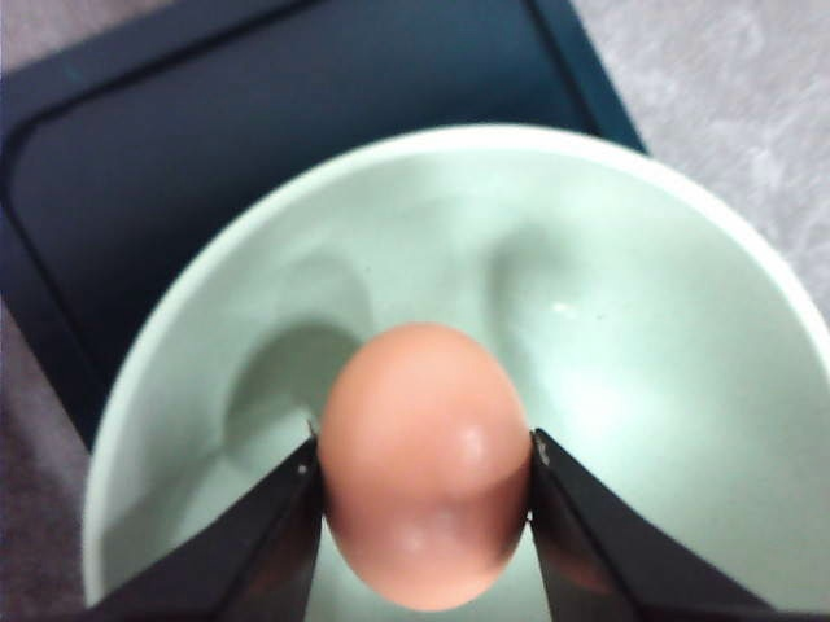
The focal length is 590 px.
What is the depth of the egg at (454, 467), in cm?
10.5
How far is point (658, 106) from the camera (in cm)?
17.1
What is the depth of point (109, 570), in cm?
9.5
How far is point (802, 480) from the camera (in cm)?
11.4
